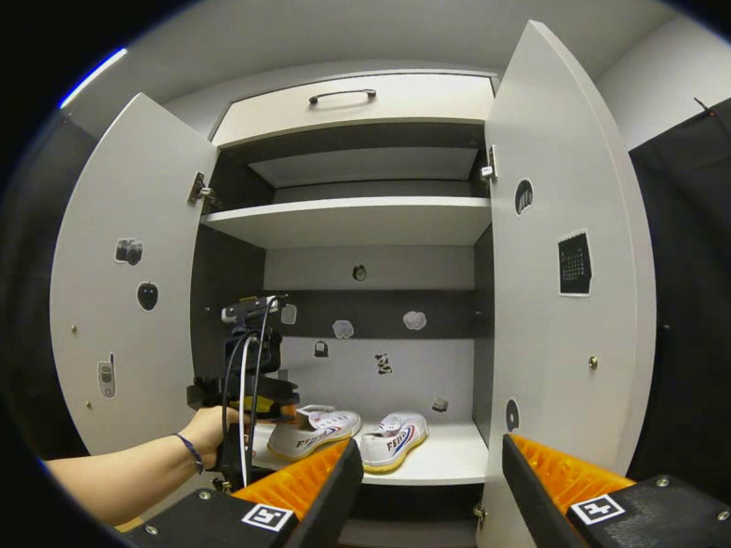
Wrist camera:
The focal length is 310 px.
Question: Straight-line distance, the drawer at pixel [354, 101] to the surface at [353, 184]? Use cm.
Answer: 28.1 cm

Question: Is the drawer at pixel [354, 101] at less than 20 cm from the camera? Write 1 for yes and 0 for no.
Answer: 0

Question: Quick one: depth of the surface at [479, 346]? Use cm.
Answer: 55.3 cm

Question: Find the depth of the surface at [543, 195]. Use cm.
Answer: 19.7 cm

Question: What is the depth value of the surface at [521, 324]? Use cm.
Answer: 24.6 cm

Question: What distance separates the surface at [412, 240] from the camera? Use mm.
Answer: 625 mm

